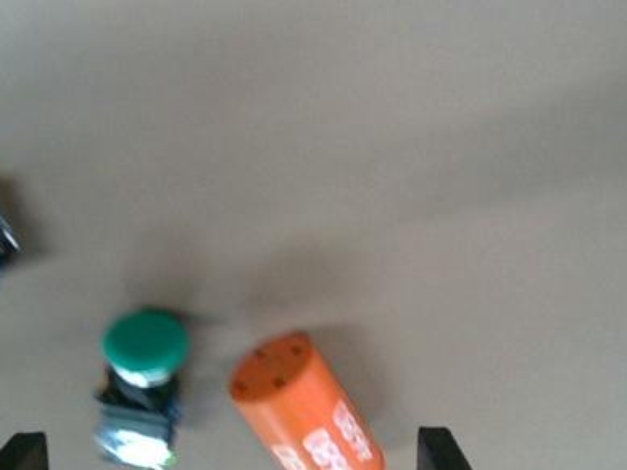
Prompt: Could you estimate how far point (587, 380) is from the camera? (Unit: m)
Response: Approx. 0.321 meters

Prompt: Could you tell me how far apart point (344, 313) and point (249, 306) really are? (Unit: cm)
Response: Approx. 4.6 centimeters

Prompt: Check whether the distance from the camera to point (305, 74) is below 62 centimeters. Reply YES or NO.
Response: YES

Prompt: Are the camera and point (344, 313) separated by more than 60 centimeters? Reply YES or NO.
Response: NO

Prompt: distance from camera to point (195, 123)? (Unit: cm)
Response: Approx. 25.8 centimeters

